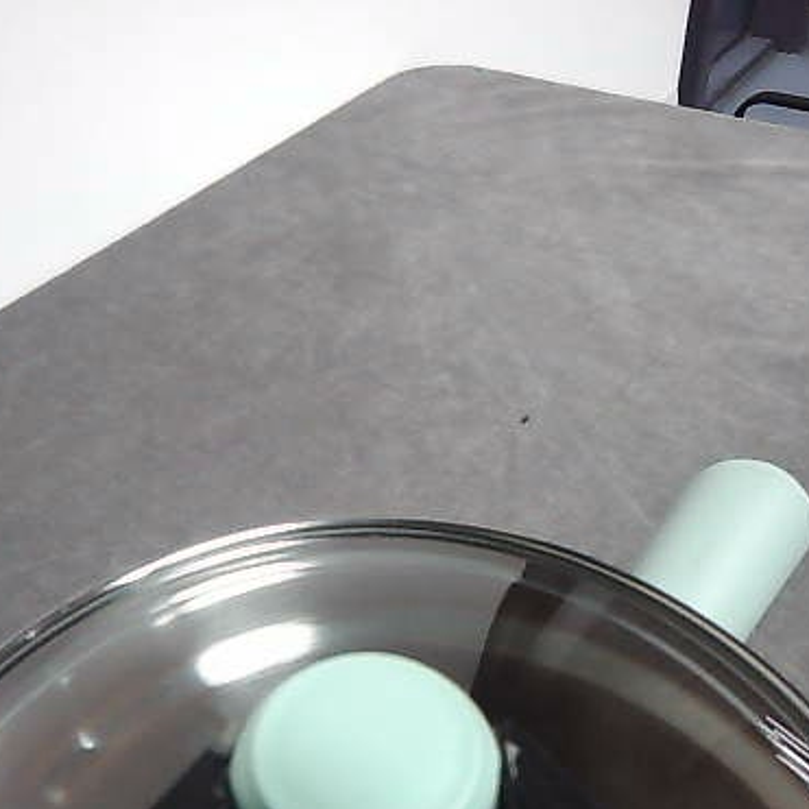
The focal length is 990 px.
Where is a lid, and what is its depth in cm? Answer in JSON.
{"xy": [42, 757], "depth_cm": 16.9}
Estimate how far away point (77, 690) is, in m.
0.174
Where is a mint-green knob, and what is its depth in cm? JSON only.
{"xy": [367, 762], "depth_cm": 10.6}
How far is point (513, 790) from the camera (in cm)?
10.1
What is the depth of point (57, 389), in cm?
48.3
